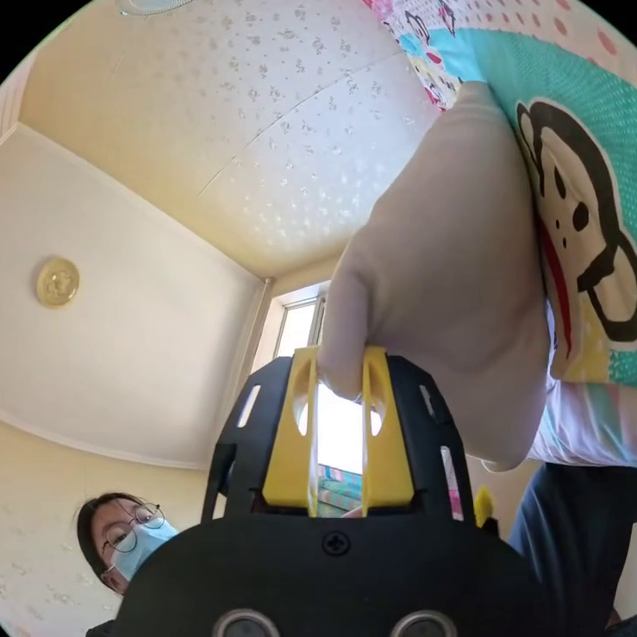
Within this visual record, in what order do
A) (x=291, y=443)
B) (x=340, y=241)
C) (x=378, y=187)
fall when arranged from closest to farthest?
(x=291, y=443) < (x=378, y=187) < (x=340, y=241)

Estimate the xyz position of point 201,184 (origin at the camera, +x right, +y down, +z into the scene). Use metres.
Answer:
(-1.010, -1.180, 1.840)

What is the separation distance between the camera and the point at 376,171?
1.52 m

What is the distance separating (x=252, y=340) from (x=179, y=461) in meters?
1.56

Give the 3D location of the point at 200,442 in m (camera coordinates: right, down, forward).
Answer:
(-1.310, 1.284, 2.229)

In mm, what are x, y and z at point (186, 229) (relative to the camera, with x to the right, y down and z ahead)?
(-1417, -994, 2371)

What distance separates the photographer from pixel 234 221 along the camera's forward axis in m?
2.21

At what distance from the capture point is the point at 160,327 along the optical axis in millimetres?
2111

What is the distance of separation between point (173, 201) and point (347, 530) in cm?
272.2

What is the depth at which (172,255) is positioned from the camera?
7.385ft

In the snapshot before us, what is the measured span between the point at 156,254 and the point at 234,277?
93.0 cm

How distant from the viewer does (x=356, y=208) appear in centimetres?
184.6

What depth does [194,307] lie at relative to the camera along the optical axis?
7.899 ft

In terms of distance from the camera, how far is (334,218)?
6.530 ft

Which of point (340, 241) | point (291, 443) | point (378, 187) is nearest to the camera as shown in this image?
point (291, 443)

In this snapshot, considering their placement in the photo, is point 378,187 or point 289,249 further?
point 289,249

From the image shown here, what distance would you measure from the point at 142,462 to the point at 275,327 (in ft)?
6.72

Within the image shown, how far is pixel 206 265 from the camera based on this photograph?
2.54 m

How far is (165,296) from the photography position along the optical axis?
217.0 centimetres

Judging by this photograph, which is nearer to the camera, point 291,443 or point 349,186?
point 291,443

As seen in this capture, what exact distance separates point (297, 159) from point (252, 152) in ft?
1.09

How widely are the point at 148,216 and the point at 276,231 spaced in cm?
135.3
